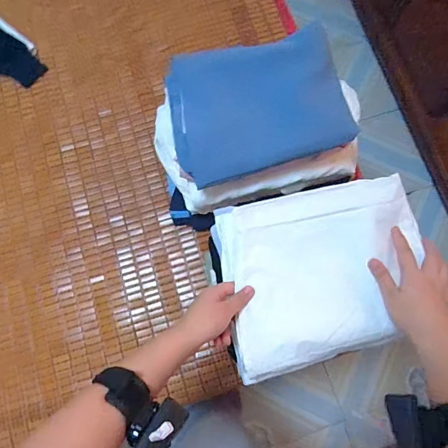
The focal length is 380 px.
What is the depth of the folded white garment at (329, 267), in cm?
52.5
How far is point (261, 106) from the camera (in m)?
0.563
